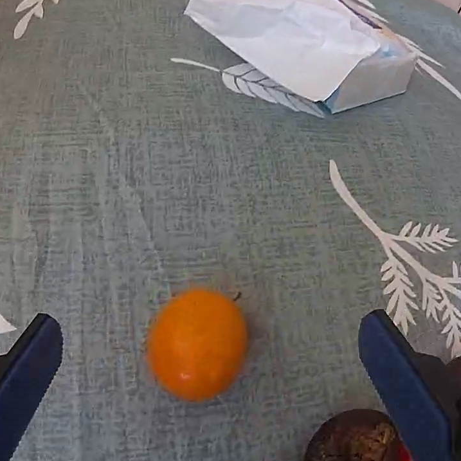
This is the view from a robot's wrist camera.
> A person stands in front of the camera, facing it. Which of their hands, right or left, is farther from the tissue box seen at column 341, row 58?
[A] right
[B] left
A
> Of left or right, which half of the picture contains the part of the tissue box seen at column 341, row 58?
[A] left
[B] right
B
